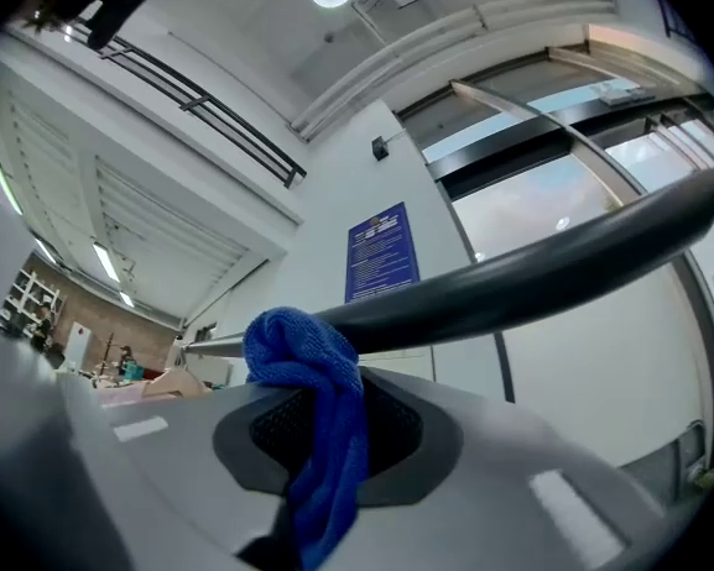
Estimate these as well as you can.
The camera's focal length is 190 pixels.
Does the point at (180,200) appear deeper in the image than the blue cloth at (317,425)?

Yes

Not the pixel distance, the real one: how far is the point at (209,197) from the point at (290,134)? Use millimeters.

Approx. 2175 millimeters

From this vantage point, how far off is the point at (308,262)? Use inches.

Approx. 40.4 inches

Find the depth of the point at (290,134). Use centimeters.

Approx. 220.9 centimeters

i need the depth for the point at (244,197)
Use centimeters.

Approx. 108.1 centimeters

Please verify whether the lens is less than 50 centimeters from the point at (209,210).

No

